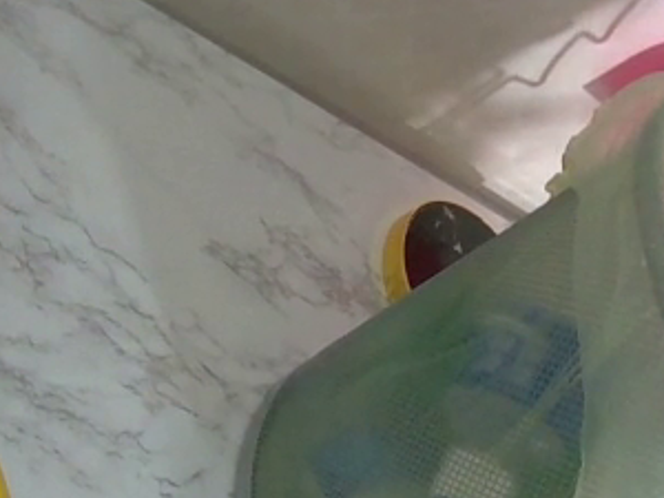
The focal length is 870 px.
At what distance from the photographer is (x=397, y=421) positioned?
1.273 feet

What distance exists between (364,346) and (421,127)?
1.119ft

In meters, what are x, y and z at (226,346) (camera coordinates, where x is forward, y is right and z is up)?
(0.514, -0.060, -0.057)

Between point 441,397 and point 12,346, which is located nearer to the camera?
point 441,397

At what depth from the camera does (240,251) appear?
554 millimetres

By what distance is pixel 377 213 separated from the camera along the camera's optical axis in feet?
2.171

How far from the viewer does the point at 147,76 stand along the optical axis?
0.565m

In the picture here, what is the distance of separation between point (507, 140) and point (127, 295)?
1.274ft

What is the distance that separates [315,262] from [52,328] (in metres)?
0.198

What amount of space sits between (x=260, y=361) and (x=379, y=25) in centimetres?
26.9

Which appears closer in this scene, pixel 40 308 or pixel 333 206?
pixel 40 308

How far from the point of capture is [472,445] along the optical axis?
0.352 meters

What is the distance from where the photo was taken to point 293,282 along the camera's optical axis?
0.572 metres

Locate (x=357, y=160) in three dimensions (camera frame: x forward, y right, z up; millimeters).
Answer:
(674, 21, 69)

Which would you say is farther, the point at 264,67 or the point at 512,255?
the point at 264,67

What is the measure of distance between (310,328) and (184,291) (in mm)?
93

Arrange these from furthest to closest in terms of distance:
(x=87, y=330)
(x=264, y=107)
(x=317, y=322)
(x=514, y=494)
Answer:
(x=264, y=107)
(x=317, y=322)
(x=87, y=330)
(x=514, y=494)

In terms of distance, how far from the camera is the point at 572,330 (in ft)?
1.034

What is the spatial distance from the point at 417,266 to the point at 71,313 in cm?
26.6

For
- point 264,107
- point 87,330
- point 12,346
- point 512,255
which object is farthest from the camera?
point 264,107

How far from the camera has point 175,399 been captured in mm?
476

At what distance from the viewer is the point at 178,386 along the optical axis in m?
0.481

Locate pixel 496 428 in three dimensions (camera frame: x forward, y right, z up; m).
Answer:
(0.343, 0.066, -0.071)
